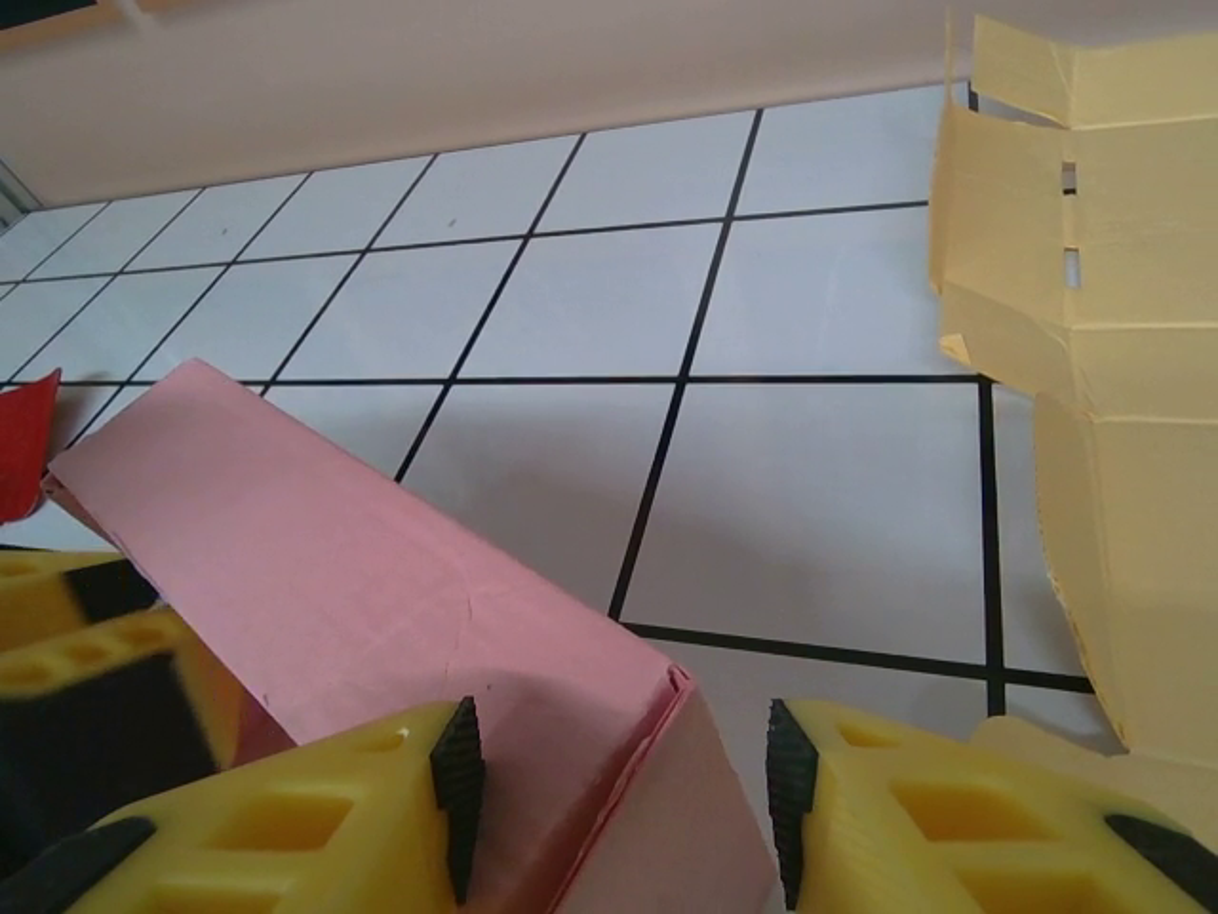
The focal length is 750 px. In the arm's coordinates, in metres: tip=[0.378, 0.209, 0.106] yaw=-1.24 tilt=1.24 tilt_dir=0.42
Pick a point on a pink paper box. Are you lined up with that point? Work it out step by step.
Pink paper box: at (353, 604)
Spot straight below the gripper: (625, 742)
Offset right in the picture ≈ -0.042 m
Offset up in the picture ≈ 0.026 m
Picture right, in the arm's axes = (cos(yaw), sin(yaw)) = (cos(-1.24), sin(-1.24)) = (0.325, -0.946)
Picture up, in the arm's axes = (-sin(yaw), cos(yaw)) = (0.946, 0.325)
Move = offset right · picture right + offset up · picture up = -0.042 · (0.325, -0.946) + 0.026 · (0.946, 0.325) = (0.011, 0.048) m
New position = tip + move = (0.378, 0.209) + (0.011, 0.048) = (0.389, 0.257) m
Length of the move = √(0.011² + 0.048²) = 0.049 m
Lined up (within 0.02 m)? 0.049 ≥ 0.02, so no
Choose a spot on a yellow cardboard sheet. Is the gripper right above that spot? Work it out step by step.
Yellow cardboard sheet: at (1076, 227)
Spot straight below the gripper: (625, 742)
Offset right in the picture ≈ 0.146 m
Offset up in the picture ≈ 0.200 m
Picture right, in the arm's axes = (cos(yaw), sin(yaw)) = (cos(-1.24), sin(-1.24)) = (0.325, -0.946)
Picture up, in the arm's axes = (-sin(yaw), cos(yaw)) = (0.946, 0.325)
Move = offset right · picture right + offset up · picture up = 0.146 · (0.325, -0.946) + 0.200 · (0.946, 0.325) = (0.237, -0.073) m
New position = tip + move = (0.378, 0.209) + (0.237, -0.073) = (0.615, 0.136) m
Length of the move = √(0.237² + (-0.073)²) = 0.248 m
Lined up (within 0.02 m)? 0.248 ≥ 0.02, so no
